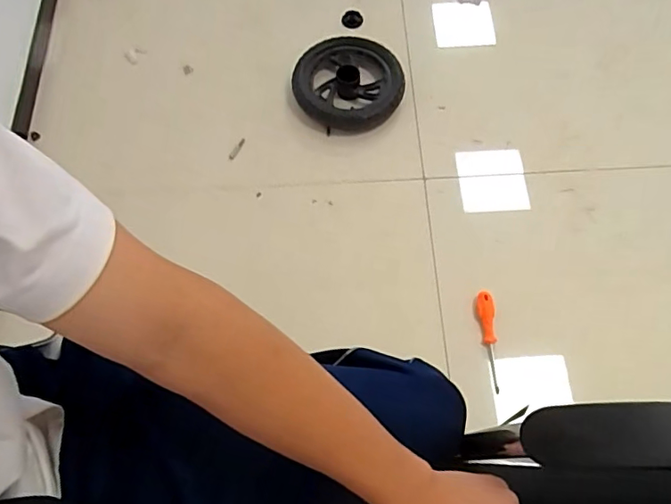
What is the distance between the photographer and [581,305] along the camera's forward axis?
1.05 metres

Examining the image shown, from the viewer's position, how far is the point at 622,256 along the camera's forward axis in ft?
3.53

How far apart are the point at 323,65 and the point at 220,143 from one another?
1.050 feet

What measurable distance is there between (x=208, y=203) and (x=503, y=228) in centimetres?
66.9

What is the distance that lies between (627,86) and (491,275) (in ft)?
2.34

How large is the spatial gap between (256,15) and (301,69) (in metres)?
0.31

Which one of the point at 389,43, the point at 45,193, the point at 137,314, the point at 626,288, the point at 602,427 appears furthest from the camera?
the point at 389,43

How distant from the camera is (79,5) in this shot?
4.708ft

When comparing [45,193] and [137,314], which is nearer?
[45,193]

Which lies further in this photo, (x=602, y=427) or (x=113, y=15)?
(x=113, y=15)

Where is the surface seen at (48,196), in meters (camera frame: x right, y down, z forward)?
(-0.143, -0.027, 0.275)

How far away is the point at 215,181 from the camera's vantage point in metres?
1.23

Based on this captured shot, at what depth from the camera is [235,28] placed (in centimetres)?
144.7

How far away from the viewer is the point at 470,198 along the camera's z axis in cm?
120.1

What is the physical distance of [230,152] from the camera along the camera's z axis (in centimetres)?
123.9

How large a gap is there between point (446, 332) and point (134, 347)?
835mm

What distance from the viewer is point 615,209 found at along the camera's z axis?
3.713 ft

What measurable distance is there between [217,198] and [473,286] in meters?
0.60

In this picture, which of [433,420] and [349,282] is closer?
[433,420]

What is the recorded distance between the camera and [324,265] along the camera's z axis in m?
1.12

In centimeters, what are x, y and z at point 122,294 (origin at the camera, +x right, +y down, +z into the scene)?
(-11.5, 2.4, 29.3)

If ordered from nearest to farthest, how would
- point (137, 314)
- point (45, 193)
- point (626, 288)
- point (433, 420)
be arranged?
point (45, 193), point (137, 314), point (433, 420), point (626, 288)

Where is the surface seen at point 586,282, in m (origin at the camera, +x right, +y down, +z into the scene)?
(0.529, 0.064, 1.066)
